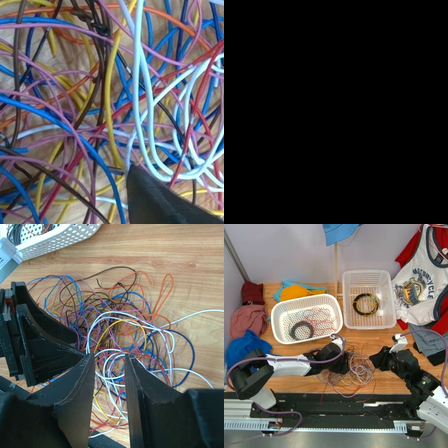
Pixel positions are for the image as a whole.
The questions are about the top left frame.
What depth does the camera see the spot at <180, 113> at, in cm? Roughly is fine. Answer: 19
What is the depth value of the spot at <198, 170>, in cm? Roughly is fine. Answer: 18
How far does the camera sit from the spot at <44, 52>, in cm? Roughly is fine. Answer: 16
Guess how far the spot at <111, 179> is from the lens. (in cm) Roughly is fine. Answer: 16
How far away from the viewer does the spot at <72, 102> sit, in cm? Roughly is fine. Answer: 16
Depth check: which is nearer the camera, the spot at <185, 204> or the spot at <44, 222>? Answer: spot at <185, 204>
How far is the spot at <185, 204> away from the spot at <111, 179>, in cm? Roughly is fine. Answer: 6
